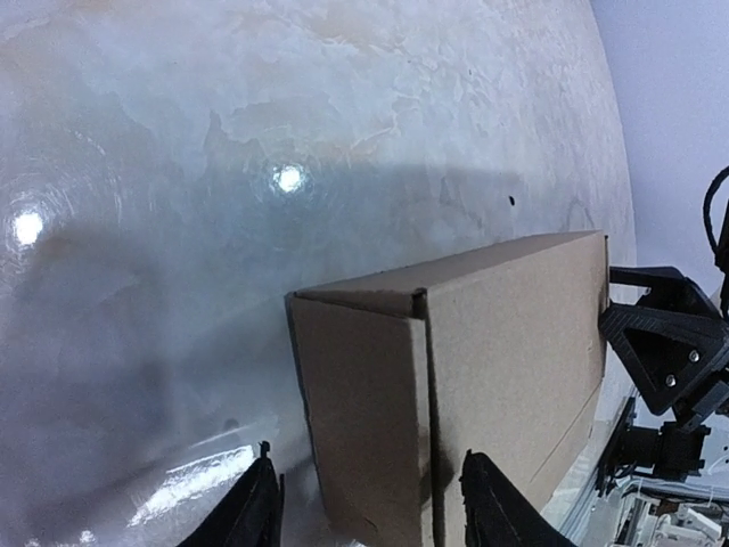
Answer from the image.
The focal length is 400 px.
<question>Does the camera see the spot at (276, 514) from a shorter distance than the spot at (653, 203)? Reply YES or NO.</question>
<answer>YES</answer>
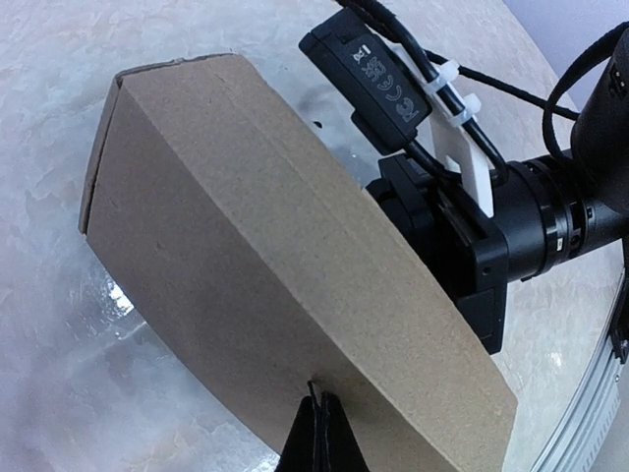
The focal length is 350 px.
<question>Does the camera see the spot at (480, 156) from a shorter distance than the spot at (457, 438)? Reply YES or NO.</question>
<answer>NO</answer>
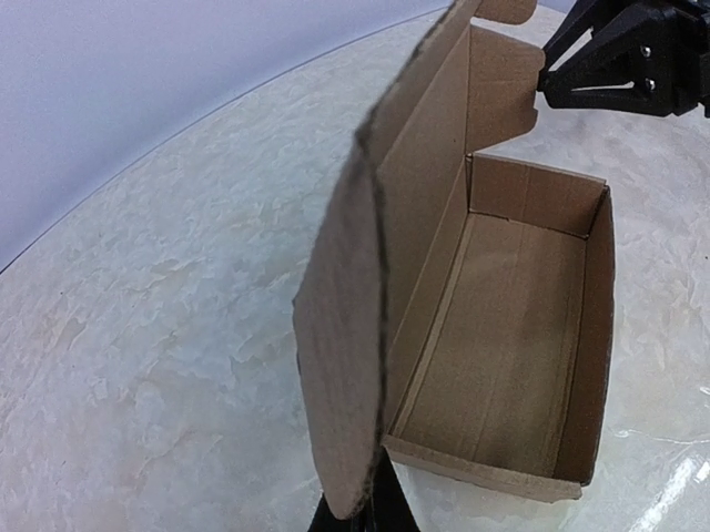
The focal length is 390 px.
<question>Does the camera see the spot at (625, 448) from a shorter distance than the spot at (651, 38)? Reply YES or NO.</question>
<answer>NO</answer>
